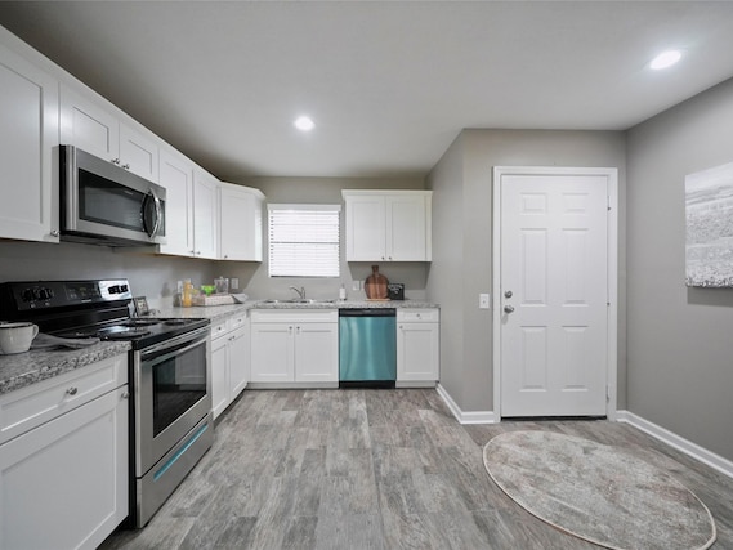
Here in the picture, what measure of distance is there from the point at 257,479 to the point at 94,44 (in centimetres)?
265

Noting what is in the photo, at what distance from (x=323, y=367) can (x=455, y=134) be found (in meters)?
2.69

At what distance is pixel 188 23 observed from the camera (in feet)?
5.02

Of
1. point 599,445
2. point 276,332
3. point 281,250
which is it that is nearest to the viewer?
point 599,445

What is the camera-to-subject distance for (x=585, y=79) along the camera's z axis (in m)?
2.05

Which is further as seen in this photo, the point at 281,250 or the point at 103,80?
the point at 281,250

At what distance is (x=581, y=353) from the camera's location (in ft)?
9.20

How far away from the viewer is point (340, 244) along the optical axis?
4.12 metres

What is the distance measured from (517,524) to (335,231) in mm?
3328

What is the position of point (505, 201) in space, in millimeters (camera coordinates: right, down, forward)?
(1186, -630, 2733)

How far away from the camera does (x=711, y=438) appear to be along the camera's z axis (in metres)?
2.16

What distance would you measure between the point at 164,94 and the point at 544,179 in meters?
3.02

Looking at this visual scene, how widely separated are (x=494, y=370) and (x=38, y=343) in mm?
2963

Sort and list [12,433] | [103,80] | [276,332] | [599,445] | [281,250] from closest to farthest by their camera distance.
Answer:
[12,433] → [103,80] → [599,445] → [276,332] → [281,250]

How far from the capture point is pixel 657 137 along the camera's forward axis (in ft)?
8.30

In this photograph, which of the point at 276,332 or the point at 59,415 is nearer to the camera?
the point at 59,415

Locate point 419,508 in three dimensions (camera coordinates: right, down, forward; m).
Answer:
(0.28, 1.28, 1.73)

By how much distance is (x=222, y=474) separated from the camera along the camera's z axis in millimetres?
1981

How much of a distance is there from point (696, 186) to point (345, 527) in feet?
10.2

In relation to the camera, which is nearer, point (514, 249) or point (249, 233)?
point (514, 249)

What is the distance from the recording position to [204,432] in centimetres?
216

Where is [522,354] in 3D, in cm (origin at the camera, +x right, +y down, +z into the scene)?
(134, 69, 277)

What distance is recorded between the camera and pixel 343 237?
4.12 metres
